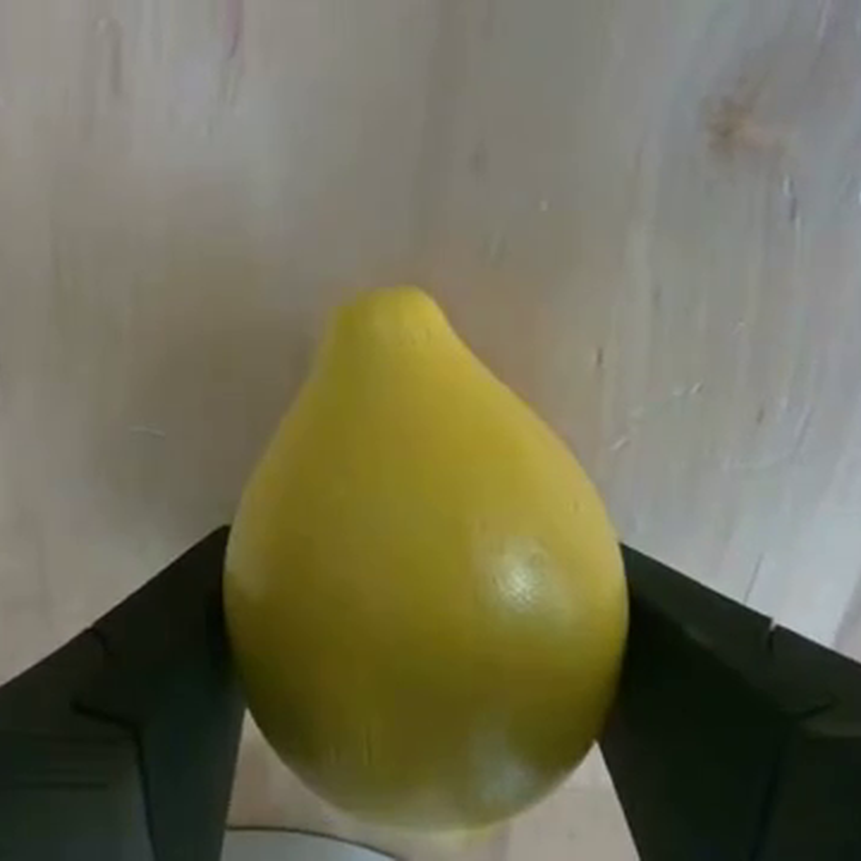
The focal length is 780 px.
Prompt: Measure the width of the toy lemon from the image. A rough figure will do.
Response: About 2 inches across.

